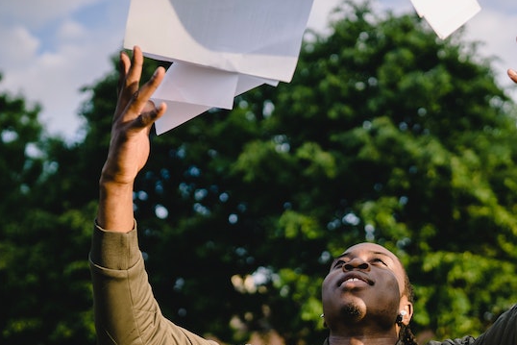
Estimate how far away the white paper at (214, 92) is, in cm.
185.8
